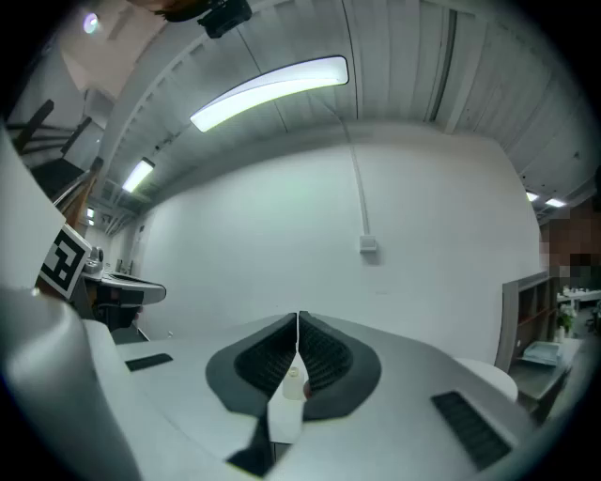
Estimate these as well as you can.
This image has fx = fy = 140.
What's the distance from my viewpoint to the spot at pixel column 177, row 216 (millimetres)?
The spot at pixel column 177, row 216 sits about 1508 mm away.
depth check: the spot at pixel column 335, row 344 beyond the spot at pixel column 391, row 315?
no
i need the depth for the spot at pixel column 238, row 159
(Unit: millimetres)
It's about 1381 mm away.
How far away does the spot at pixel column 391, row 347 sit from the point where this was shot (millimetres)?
The depth is 537 mm.
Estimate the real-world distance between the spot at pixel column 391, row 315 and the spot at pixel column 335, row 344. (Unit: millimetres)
The distance is about 746 mm.
